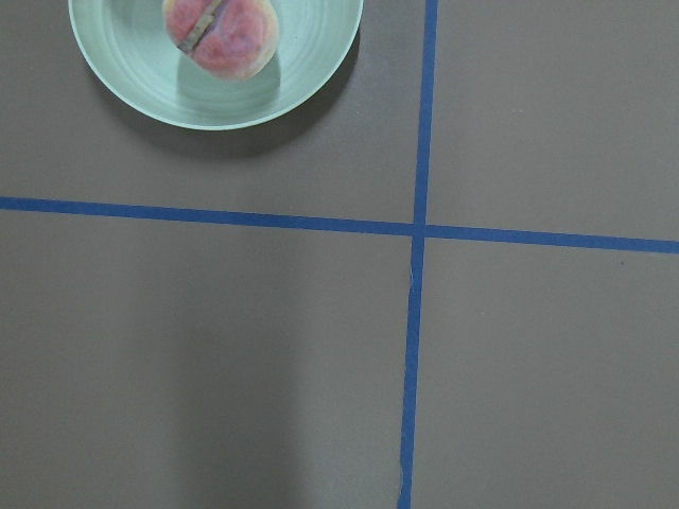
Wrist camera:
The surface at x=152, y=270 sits 16 inches from the camera.
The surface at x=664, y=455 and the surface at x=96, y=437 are 18 inches apart.
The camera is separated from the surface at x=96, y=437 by 15 inches.
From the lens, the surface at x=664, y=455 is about 16 inches away.
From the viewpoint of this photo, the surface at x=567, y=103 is 16 inches away.
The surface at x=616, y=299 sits 16 inches from the camera.
